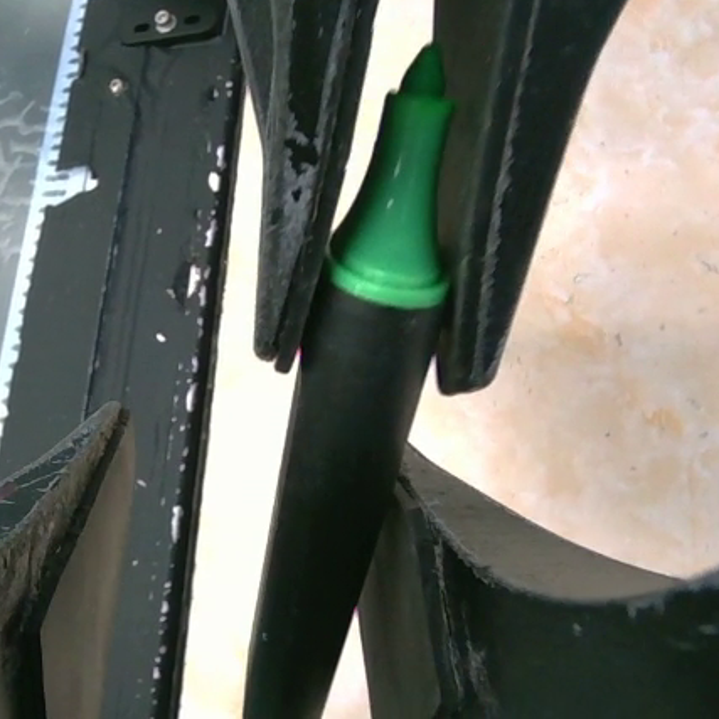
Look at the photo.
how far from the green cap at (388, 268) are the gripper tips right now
Approximately 3.1 inches.
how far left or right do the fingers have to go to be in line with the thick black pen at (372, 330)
Right by 0.6 inches.
